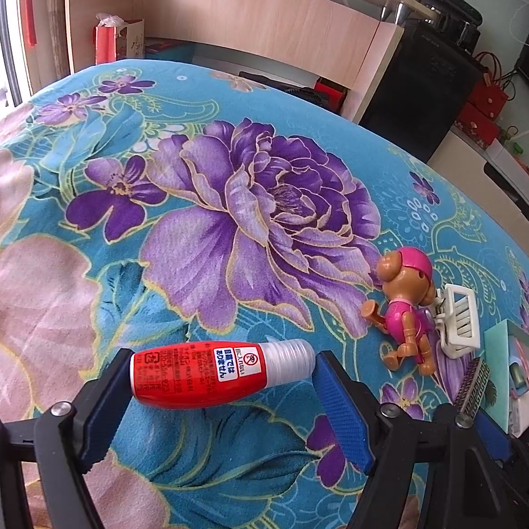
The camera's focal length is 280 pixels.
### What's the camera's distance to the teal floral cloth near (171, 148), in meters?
0.205

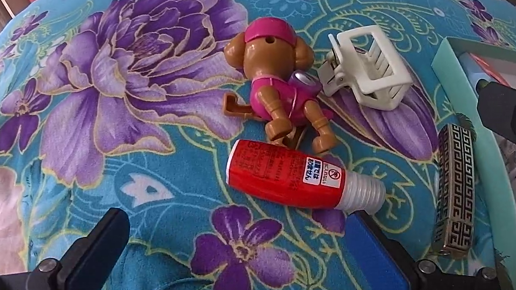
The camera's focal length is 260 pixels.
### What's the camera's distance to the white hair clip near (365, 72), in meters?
0.132

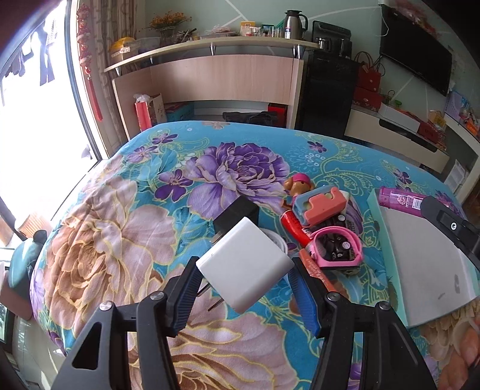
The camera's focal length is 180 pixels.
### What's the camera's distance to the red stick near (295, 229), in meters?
0.222

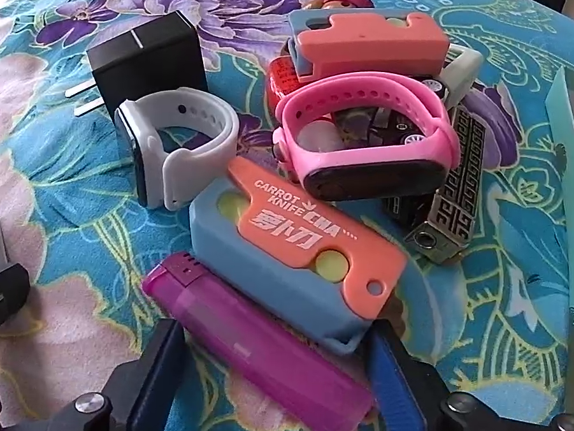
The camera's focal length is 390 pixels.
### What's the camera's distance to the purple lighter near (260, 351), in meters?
0.109

